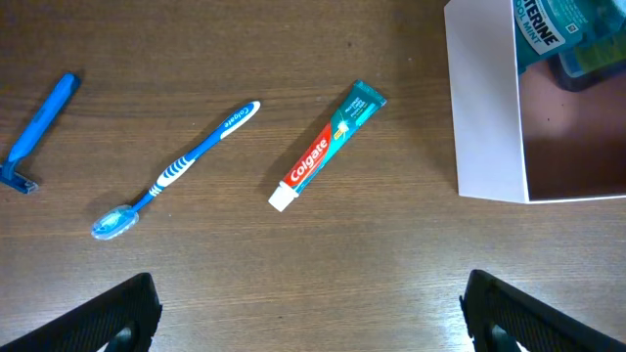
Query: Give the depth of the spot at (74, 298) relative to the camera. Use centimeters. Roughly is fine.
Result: 29
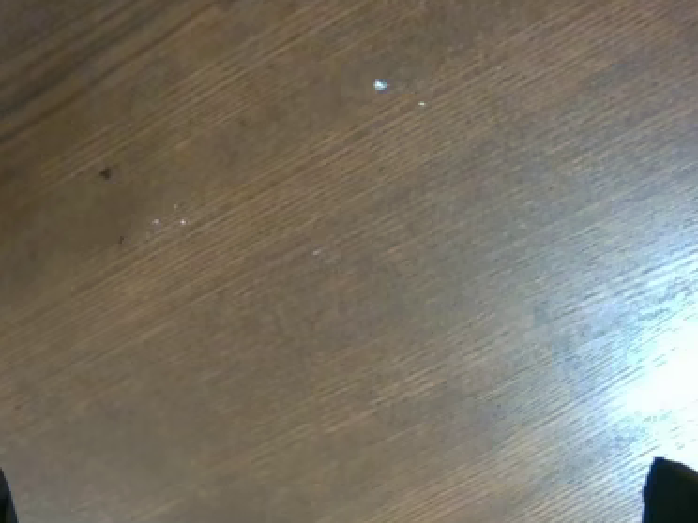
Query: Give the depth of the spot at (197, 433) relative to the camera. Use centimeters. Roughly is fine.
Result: 27
